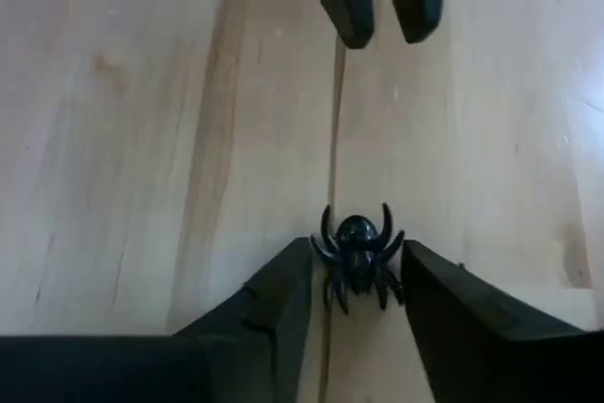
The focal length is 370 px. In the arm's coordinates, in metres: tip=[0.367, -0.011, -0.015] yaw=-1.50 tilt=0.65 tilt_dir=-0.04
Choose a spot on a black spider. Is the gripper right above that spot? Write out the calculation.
Black spider: pixel (357, 255)
Where the gripper would land: (361, 260)
Offset right in the picture ≈ -0.003 m
Offset up in the picture ≈ 0.000 m
Picture right, in the arm's axes = (cos(yaw), sin(yaw)) = (cos(-1.50), sin(-1.50)) = (0.071, -0.997)
Picture up, in the arm's axes = (-sin(yaw), cos(yaw)) = (0.997, 0.071)
Move = offset right × picture right + offset up × picture up = -0.003 × (0.071, -0.997) + 0.000 × (0.997, 0.071) = (0.000, 0.003) m
New position = tip + move = (0.367, -0.011) + (0.000, 0.003) = (0.367, -0.008) m
Distance to move = √(0.000² + 0.003²) = 0.003 m
Lined up (within 0.02 m)? 0.003 < 0.02, so yes
